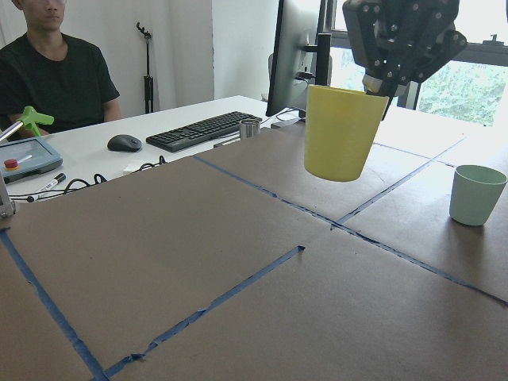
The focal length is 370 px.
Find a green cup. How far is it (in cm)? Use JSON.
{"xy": [479, 186], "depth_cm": 56.2}
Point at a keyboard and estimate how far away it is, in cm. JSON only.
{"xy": [186, 136], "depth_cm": 120.1}
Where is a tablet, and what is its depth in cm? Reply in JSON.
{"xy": [36, 156], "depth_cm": 100.9}
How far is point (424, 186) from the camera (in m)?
0.73
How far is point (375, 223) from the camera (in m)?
0.61
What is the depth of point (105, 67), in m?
1.64
